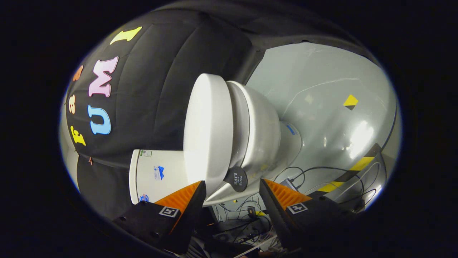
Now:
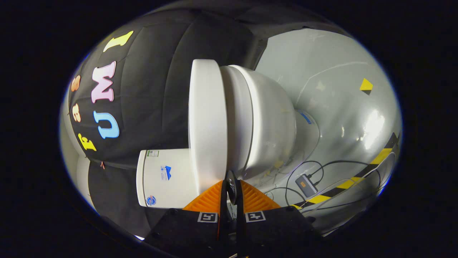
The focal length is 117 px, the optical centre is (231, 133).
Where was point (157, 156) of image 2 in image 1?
[150, 156]
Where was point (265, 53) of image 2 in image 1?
[260, 64]
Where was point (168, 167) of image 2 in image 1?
[161, 168]
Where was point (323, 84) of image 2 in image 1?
[310, 98]
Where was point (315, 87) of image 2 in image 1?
[304, 99]
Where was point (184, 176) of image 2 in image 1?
[176, 177]
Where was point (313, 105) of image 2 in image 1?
[299, 116]
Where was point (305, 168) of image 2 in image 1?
[288, 173]
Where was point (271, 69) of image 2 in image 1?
[264, 80]
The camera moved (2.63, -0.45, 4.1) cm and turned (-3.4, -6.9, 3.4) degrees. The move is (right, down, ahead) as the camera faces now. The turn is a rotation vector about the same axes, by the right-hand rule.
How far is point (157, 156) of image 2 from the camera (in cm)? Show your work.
Same point in image 1: (150, 156)
Lens distortion: too large to triangulate
Estimated depth ≈ 46.9 cm
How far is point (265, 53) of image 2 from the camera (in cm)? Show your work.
Same point in image 1: (260, 64)
Lens distortion: too large to triangulate
Estimated depth ≈ 53.8 cm
